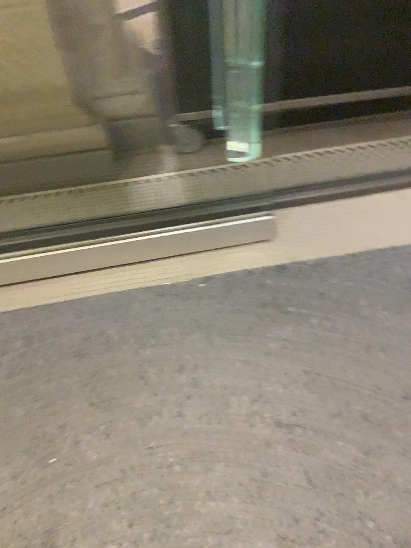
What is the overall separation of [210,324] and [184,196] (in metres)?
0.64

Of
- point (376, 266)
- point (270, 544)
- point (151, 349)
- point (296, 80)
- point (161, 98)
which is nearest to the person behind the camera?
point (270, 544)

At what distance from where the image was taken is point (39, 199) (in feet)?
6.94

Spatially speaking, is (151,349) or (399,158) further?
(399,158)

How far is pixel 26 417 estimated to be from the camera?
1470 millimetres

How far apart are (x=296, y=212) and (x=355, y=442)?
33.1 inches

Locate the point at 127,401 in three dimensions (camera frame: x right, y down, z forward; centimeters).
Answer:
(-21, 34, 149)

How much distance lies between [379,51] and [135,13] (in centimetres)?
91

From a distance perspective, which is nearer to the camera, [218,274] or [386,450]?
[386,450]

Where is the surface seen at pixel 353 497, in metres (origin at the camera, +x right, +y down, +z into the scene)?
(0.34, 0.51, 1.28)

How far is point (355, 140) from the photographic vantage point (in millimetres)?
2248

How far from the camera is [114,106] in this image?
2098mm

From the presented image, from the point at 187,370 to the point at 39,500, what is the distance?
486 mm

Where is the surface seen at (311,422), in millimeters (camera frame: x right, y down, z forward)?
(272, 380, 1420)

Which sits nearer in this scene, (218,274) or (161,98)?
(218,274)

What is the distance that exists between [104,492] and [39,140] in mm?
1305

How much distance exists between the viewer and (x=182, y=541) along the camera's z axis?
4.08 ft

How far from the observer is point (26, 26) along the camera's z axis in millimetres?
1783

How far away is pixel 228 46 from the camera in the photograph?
1942 mm

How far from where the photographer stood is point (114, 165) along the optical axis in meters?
2.16

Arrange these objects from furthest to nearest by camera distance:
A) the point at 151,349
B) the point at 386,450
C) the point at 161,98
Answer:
the point at 161,98
the point at 151,349
the point at 386,450

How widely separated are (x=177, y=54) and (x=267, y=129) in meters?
0.49

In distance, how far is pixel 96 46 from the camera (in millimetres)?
1885
